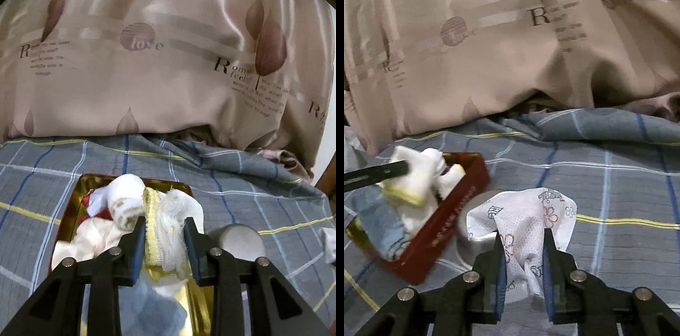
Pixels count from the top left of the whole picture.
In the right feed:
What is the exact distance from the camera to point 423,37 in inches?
17.63

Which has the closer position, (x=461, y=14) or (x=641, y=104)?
(x=641, y=104)

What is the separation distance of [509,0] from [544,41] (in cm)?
12.4

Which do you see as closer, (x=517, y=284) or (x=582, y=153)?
(x=517, y=284)

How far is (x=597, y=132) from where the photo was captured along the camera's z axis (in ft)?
1.102

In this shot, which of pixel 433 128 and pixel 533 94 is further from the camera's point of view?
pixel 433 128

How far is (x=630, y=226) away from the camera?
0.228m

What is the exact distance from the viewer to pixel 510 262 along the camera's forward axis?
10.7 cm

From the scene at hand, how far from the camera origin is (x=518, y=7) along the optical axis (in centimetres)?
36.4

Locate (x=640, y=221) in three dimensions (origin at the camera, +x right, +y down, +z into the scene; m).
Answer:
(0.160, 0.066, 0.229)

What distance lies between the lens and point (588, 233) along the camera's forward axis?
9.44 inches

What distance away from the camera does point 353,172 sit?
17.9 centimetres

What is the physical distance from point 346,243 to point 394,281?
7.54 inches

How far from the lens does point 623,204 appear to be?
0.854 ft

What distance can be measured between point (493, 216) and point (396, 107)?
0.721 m

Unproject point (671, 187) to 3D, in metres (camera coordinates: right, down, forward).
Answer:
(0.237, 0.027, 0.257)

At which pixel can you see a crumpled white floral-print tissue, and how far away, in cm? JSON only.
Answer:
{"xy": [526, 223], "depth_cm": 11.9}

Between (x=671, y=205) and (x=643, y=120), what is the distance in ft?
0.436
